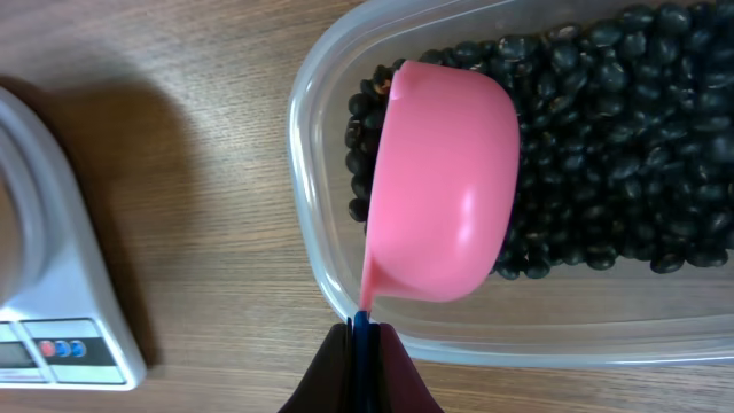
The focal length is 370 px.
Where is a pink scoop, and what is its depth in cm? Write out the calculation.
Position in the image: (450, 142)
Opposite edges: (427, 300), (460, 70)
Size in pixels = sqrt((460 - 427)^2 + (300 - 70)^2) = 232 px
Actual size ≈ 6.1 cm
Depth = focal length * actual size / size in pixels = 370 * 6.1 / 232 = 9.7 cm
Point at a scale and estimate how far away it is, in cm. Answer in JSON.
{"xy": [70, 350], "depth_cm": 24.8}
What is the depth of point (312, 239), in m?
0.126
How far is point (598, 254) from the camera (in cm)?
14.2
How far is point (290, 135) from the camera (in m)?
0.118
